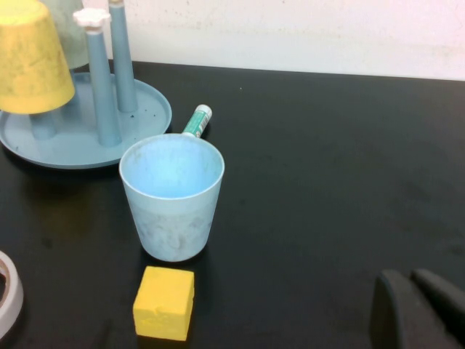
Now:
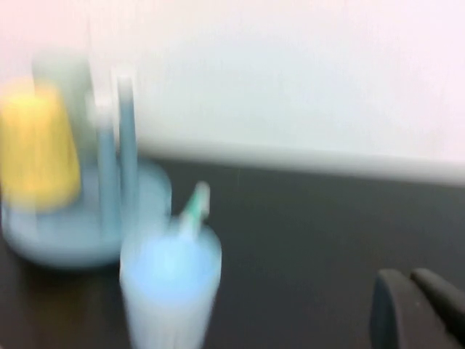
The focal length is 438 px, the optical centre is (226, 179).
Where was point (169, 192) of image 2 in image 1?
[170, 105]
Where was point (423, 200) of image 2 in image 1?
[435, 108]
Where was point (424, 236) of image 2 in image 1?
[435, 144]
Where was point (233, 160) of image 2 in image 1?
[236, 70]
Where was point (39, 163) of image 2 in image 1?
[29, 73]
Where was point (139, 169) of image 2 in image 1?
[135, 81]
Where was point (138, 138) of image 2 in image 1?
[134, 49]
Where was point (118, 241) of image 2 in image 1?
[119, 156]
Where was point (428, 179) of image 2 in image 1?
[442, 86]
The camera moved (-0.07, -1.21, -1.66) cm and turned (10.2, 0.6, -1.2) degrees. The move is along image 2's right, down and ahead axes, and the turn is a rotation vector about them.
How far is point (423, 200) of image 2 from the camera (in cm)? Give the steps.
Same point in image 1: (435, 108)
Lens distortion: small
With the camera's turn undone = (435, 108) rotated by (-10.2, -0.6, 1.2) degrees = (428, 191)
Disparity in y = 191 − 200 = -9 px, too small to triangulate
Estimated depth ≈ 59.6 cm
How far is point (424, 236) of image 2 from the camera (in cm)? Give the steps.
Same point in image 1: (435, 144)
Lens distortion: small
With the camera's turn undone = (435, 144) rotated by (-10.2, -0.6, 1.2) degrees = (430, 227)
Disparity in y = 227 − 236 = -9 px, too small to triangulate
Estimated depth ≈ 52.9 cm
